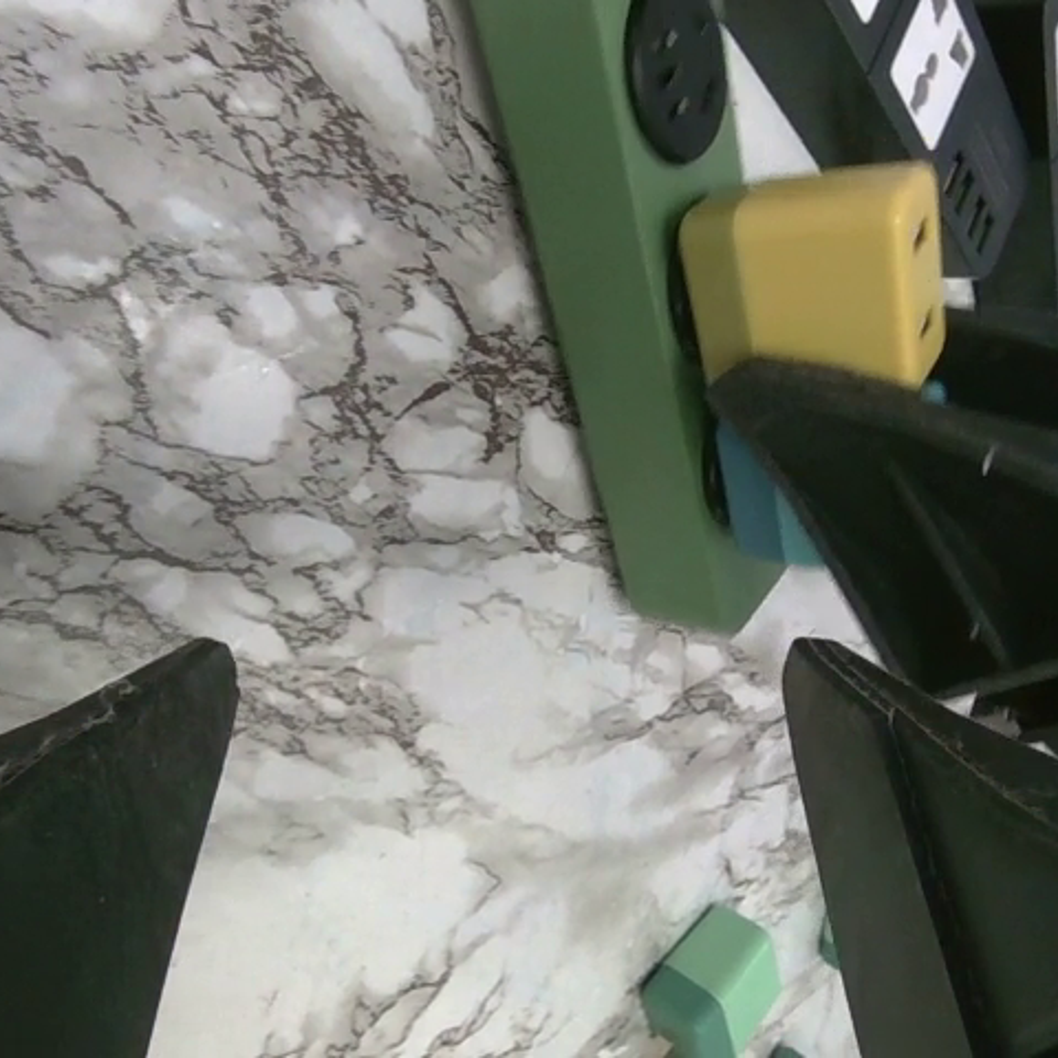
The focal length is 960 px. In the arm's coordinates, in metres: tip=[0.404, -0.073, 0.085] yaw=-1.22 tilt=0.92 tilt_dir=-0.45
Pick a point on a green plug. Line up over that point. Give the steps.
Green plug: at (710, 992)
Where the gripper would land: (293, 564)
Offset right in the picture ≈ 0.131 m
Offset up in the picture ≈ -0.177 m
Picture right, in the arm's axes = (cos(yaw), sin(yaw)) = (cos(-1.22), sin(-1.22)) = (0.344, -0.939)
Picture up, in the arm's axes = (-sin(yaw), cos(yaw)) = (0.939, 0.344)
Move = offset right · picture right + offset up · picture up = 0.131 · (0.344, -0.939) + (-0.177) · (0.939, 0.344) = (-0.121, -0.184) m
New position = tip + move = (0.404, -0.073) + (-0.121, -0.184) = (0.283, -0.257) m
Distance to move = √((-0.121)² + (-0.184)²) = 0.220 m
Lined up before moving (within 0.02 m)? 0.220 ≥ 0.02, so no
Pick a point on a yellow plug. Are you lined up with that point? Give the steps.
Yellow plug: at (814, 247)
Where the gripper would land: (293, 564)
Offset right in the picture ≈ 0.073 m
Offset up in the picture ≈ 0.063 m
Picture right, in the arm's axes = (cos(yaw), sin(yaw)) = (cos(-1.22), sin(-1.22)) = (0.344, -0.939)
Picture up, in the arm's axes = (-sin(yaw), cos(yaw)) = (0.939, 0.344)
Move = offset right · picture right + offset up · picture up = 0.073 · (0.344, -0.939) + 0.063 · (0.939, 0.344) = (0.084, -0.047) m
New position = tip + move = (0.404, -0.073) + (0.084, -0.047) = (0.488, -0.120) m
Distance to move = √(0.084² + (-0.047)²) = 0.096 m
Lined up (within 0.02 m)? 0.096 ≥ 0.02, so no
